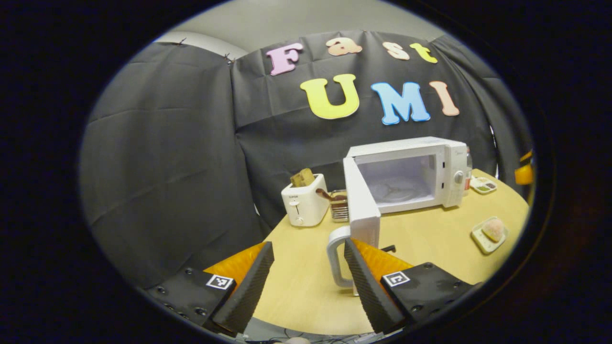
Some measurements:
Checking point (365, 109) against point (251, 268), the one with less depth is point (251, 268).
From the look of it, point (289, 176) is ninety-two centimetres from the camera.
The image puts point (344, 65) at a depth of seventy-three centimetres.
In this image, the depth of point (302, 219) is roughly fifty-seven centimetres.
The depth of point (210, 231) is sixty-three centimetres.
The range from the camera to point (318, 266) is thirty-five centimetres.
